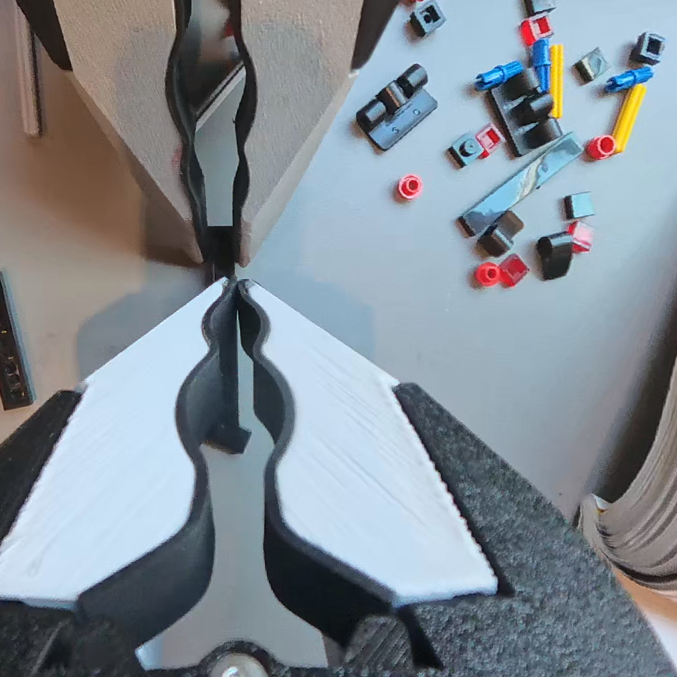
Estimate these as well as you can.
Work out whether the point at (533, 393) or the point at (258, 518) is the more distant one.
the point at (533, 393)
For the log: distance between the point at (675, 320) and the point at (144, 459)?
19.9 cm
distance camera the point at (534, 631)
6.5 cm
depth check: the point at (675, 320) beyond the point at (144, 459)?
yes
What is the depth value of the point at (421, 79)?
17.3 cm
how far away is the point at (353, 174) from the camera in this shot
17.6 cm
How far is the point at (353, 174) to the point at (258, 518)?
11.5 cm
